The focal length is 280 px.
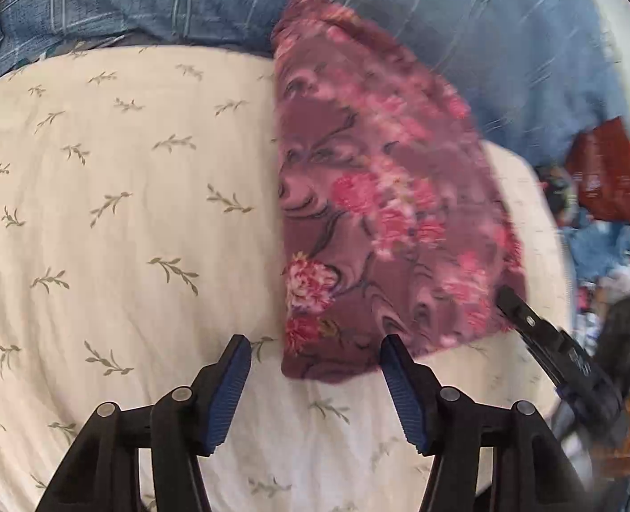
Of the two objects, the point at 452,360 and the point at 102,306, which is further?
the point at 452,360

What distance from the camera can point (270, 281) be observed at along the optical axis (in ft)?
0.458

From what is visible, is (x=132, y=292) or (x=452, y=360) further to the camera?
(x=452, y=360)

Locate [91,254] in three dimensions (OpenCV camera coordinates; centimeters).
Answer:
(-11.0, -0.3, 10.3)

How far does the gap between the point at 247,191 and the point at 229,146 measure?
34 millimetres

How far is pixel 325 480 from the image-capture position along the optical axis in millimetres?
116

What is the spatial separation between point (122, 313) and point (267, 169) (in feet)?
0.369

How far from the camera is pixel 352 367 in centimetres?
12.0

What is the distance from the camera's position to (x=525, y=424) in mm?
50

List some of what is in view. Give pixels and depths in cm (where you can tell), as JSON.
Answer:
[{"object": "cream leaf-print sheet", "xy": [127, 200], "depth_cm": 11.8}, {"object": "red bag", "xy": [610, 173]}]

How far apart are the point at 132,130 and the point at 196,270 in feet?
0.335

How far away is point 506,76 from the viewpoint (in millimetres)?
256

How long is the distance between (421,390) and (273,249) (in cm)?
10.1

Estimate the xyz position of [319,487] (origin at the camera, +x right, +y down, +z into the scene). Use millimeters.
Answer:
(1, 128, 113)

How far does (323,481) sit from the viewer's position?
0.115 m

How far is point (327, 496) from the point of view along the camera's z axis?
0.113m

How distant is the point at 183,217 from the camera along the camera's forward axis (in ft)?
0.425

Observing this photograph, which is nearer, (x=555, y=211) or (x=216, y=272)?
(x=216, y=272)
